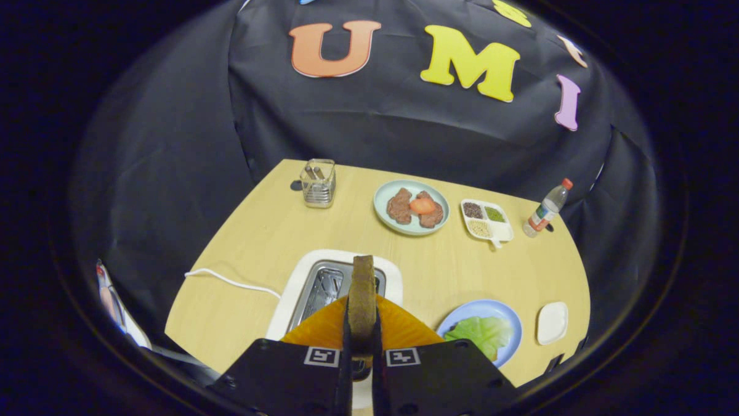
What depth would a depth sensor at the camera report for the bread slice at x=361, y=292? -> 11.7 cm
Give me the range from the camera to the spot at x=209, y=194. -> 61.7 cm
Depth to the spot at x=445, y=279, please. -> 36.5 cm
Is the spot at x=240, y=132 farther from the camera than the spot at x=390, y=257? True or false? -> true
